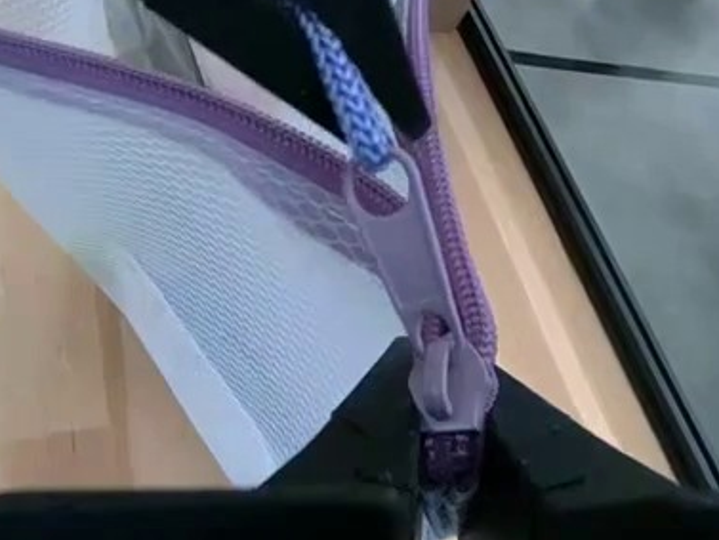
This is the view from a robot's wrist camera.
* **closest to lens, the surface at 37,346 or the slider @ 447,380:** slider @ 447,380
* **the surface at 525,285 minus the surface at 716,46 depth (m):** -2.556
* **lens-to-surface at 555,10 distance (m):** 2.586
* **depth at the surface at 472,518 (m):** 0.079
